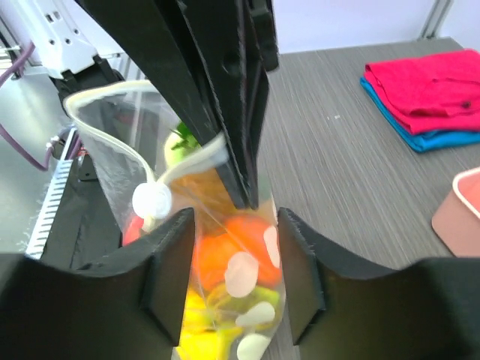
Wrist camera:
the blue cloth at (430, 140) observed depth - 47 cm
